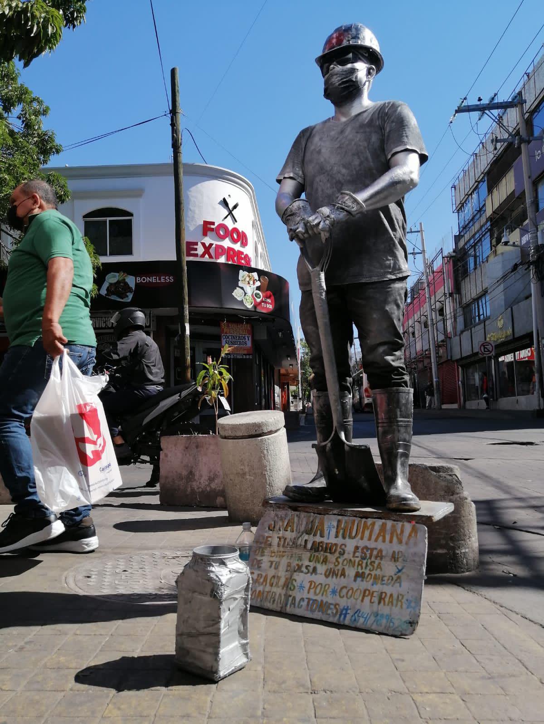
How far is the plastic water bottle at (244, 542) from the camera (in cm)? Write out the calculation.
Edges: (249, 522), (240, 559)
Real size ≈ 20.7 cm
Size in pixels = √((249 - 240)² + (559 - 522)²) = 38 px
Focal length ≈ 580 px
Distance = focal length · real size / size in pixels = 580 · 20.7 / 38 = 315.9 cm
